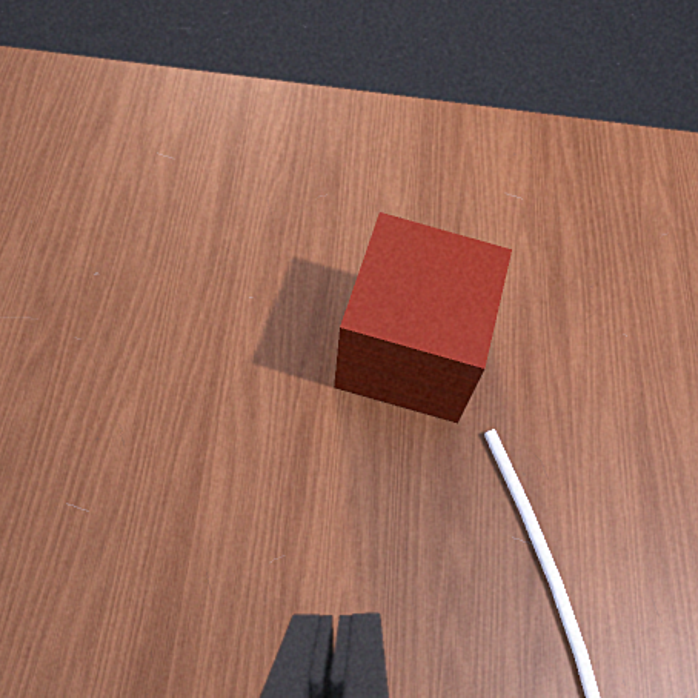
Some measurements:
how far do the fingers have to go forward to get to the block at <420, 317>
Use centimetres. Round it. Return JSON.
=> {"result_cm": 18}
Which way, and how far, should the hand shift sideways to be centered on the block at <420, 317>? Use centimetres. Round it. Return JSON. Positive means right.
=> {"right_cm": 2}
